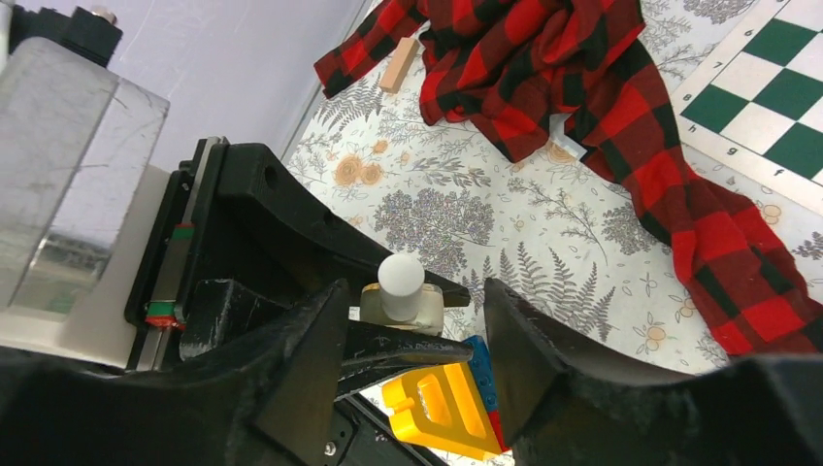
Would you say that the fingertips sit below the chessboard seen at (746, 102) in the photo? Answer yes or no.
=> Yes.
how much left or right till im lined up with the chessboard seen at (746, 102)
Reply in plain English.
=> Roughly 0.289 m to the right.
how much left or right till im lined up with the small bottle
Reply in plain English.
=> Roughly 0.004 m to the left.
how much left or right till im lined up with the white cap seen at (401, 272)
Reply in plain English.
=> Roughly 0.004 m to the left.
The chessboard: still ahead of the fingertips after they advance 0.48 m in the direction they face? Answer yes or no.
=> no
